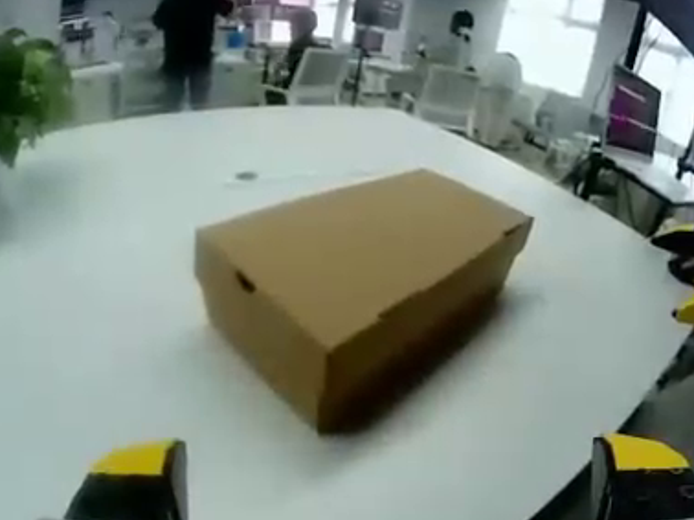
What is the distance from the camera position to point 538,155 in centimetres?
413.2

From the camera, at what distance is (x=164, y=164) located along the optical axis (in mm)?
651

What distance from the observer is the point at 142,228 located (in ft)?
1.489

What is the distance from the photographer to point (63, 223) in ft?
1.462

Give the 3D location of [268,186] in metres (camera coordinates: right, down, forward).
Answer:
(-0.124, -0.115, 0.596)

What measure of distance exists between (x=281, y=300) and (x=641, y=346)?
1.349ft

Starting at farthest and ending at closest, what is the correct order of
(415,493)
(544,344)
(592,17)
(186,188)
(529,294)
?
1. (592,17)
2. (186,188)
3. (529,294)
4. (544,344)
5. (415,493)

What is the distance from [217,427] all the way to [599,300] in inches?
18.33

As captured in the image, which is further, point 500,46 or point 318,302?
point 500,46

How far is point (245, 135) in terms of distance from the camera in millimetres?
836

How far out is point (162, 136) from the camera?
2.603 ft

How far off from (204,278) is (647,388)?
438 mm

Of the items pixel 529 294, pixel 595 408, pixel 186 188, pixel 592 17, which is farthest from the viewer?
pixel 592 17

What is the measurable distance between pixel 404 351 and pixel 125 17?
236.25 inches

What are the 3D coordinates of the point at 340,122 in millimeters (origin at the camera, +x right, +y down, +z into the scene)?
(-24, -383, 1036)

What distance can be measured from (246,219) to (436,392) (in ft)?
0.670

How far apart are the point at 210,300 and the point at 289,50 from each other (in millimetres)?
2672

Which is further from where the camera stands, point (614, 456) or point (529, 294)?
point (529, 294)

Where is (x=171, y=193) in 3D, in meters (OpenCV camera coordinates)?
(-0.269, -0.101, 0.545)

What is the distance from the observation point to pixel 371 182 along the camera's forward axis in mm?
401

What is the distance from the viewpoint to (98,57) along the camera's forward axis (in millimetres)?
3813

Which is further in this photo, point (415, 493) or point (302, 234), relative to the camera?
point (302, 234)

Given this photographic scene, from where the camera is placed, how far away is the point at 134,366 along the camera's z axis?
0.902ft
